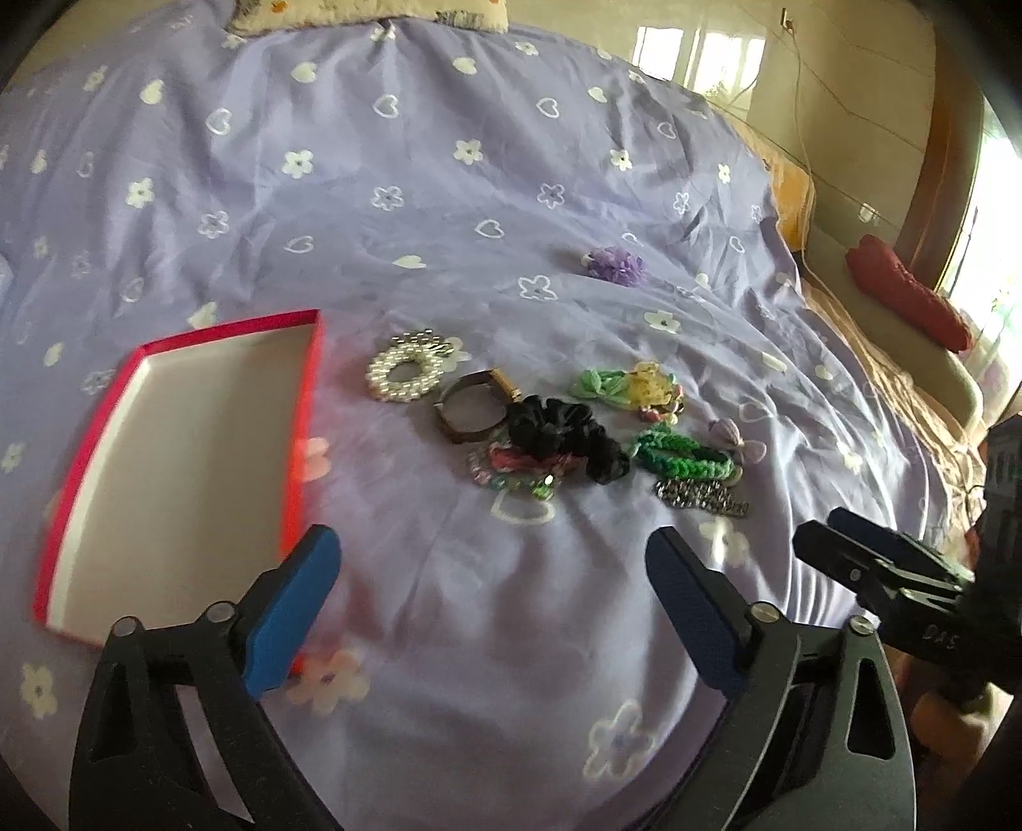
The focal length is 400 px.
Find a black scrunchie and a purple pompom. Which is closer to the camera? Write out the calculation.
Black scrunchie: at (555, 428), depth ~ 24.6 cm
Purple pompom: at (612, 264), depth ~ 43.5 cm
Depths: 24.6 < 43.5
Closer: black scrunchie
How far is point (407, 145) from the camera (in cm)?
44.9
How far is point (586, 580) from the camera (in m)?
0.19
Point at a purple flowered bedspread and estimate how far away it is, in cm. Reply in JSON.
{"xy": [498, 673], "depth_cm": 15.0}
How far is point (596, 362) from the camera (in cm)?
33.4
